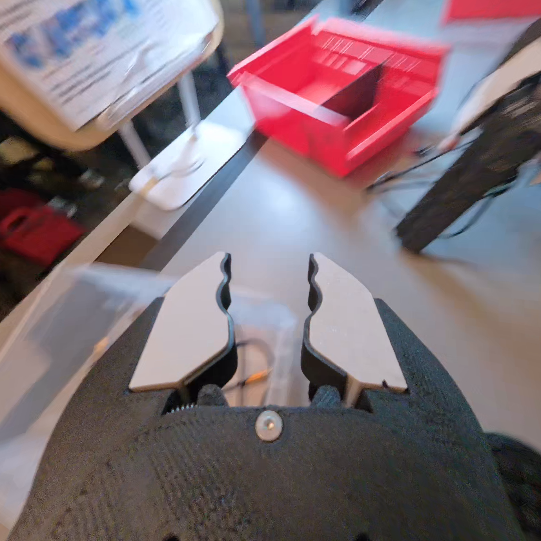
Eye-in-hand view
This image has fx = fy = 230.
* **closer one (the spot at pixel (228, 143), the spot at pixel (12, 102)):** spot at pixel (12, 102)
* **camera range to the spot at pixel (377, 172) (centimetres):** 38.7
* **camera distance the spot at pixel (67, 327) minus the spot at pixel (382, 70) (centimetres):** -10.6
